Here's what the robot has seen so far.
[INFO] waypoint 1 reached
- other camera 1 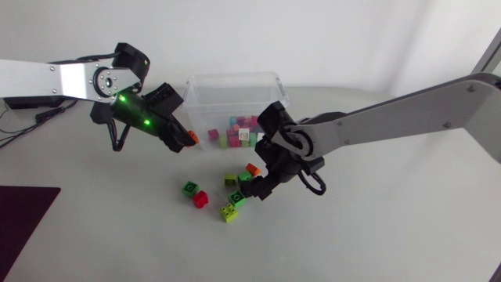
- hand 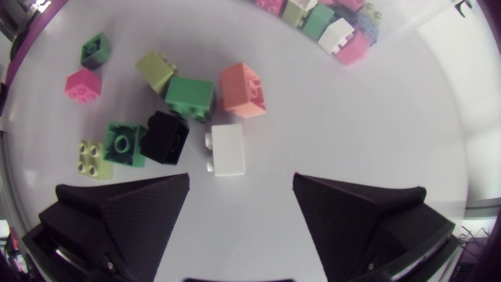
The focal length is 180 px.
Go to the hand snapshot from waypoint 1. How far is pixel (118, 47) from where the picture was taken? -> about 14.9 cm
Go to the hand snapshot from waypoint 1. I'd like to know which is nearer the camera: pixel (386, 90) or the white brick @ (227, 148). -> the white brick @ (227, 148)
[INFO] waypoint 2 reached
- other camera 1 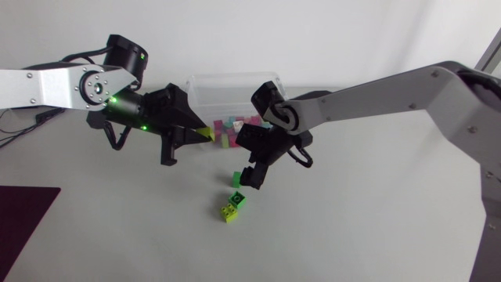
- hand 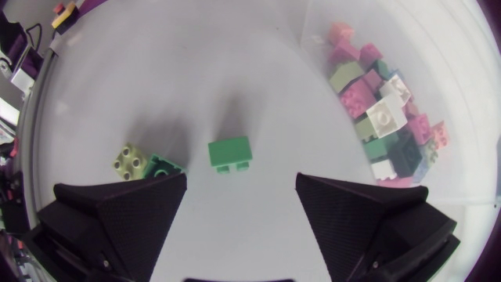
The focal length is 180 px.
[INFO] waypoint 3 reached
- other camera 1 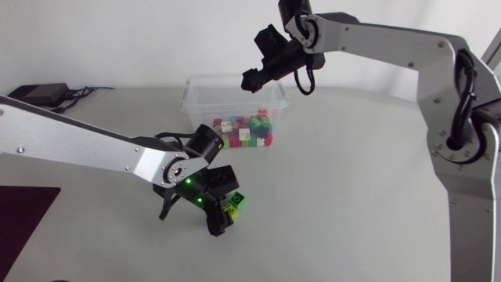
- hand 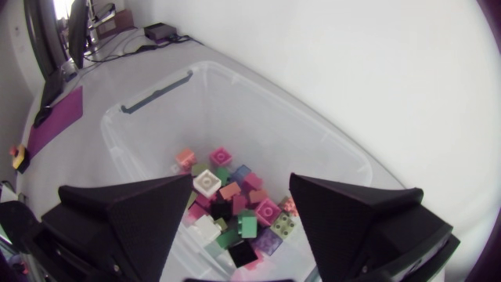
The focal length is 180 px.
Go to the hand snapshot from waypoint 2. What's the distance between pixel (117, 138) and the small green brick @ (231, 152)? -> about 13.5 cm
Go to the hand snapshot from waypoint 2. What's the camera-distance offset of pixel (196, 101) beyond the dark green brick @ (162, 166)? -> about 4.0 cm
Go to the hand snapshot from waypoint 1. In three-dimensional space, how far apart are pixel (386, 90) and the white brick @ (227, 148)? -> about 21.5 cm
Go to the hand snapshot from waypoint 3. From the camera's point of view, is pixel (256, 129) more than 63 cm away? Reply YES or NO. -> NO
